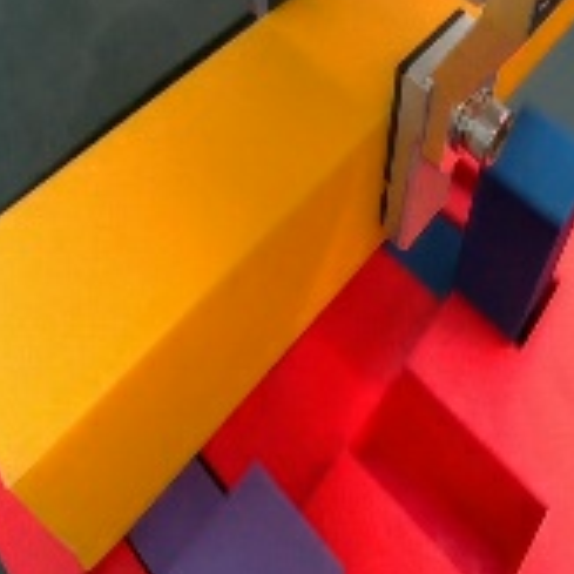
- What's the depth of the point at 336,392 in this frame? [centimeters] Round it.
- Estimated at 22 cm.
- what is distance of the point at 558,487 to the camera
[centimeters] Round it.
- I'd say 19 cm.
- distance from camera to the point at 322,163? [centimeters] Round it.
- Its depth is about 11 cm.
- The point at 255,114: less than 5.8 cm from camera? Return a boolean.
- false
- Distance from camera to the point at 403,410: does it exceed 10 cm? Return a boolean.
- true
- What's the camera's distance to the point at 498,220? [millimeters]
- Estimated at 185 mm.
